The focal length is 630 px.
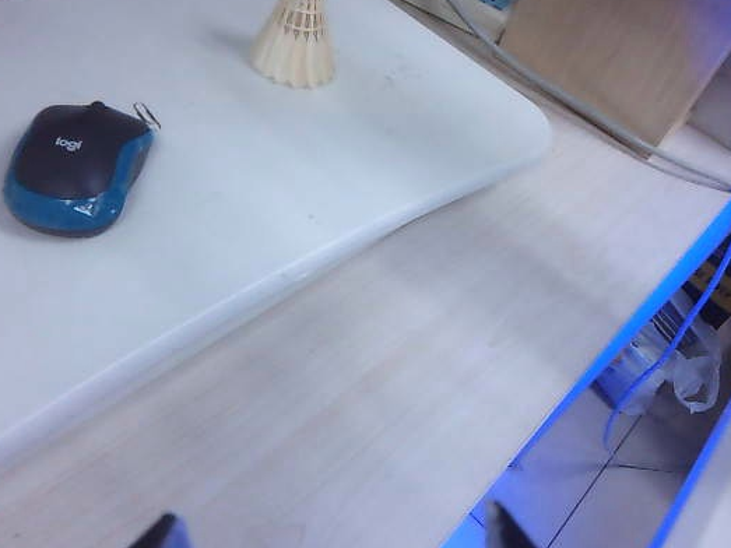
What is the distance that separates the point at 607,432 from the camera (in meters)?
1.354

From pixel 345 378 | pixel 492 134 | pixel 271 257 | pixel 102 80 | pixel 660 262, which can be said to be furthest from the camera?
pixel 660 262

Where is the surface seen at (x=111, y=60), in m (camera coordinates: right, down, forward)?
(-0.167, -0.141, 0.429)

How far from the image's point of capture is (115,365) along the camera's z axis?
0.289 metres

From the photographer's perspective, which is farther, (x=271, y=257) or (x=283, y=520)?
(x=271, y=257)

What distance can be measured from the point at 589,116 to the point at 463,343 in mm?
339

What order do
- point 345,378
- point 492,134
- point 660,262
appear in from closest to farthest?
point 345,378
point 492,134
point 660,262

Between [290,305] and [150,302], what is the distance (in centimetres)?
10.7

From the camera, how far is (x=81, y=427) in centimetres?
32.6

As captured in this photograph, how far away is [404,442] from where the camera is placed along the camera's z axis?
0.361 m

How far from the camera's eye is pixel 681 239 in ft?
1.817

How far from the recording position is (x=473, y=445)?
37.0 cm

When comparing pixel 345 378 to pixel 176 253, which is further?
pixel 345 378

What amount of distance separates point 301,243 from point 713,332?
137.6 centimetres

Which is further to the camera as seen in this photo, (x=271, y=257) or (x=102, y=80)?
(x=102, y=80)

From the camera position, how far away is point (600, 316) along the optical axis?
0.466 meters

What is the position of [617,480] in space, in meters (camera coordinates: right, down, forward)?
(0.516, 0.423, 1.286)

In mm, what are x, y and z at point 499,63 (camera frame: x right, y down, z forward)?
(145, -227, 679)

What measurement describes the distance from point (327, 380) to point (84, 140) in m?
0.182

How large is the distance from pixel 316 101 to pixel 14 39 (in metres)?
0.195

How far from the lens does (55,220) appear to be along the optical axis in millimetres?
312

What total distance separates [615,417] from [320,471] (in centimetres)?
120.4

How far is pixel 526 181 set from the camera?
1.818ft
